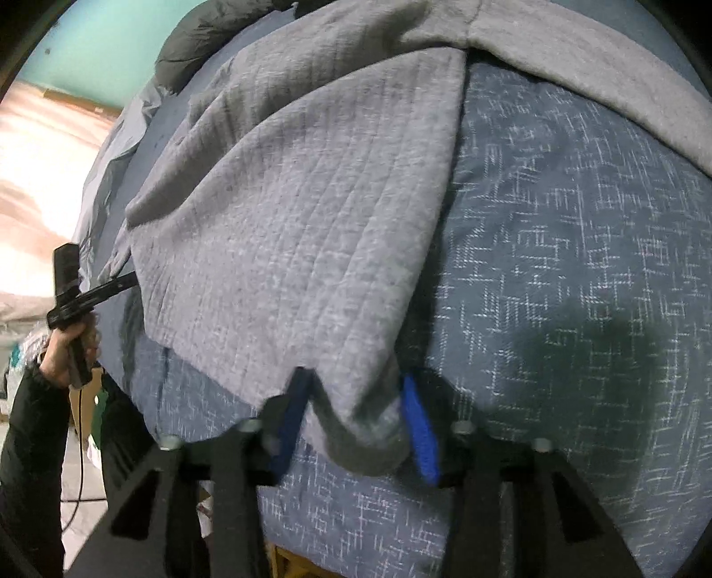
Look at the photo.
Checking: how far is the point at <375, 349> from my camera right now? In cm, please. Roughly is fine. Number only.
12
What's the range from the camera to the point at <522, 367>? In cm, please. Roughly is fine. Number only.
10
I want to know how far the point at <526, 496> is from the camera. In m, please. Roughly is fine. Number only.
0.05
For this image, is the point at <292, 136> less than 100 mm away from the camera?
No.
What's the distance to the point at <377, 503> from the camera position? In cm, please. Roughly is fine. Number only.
12
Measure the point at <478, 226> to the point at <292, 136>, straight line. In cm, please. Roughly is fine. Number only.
15
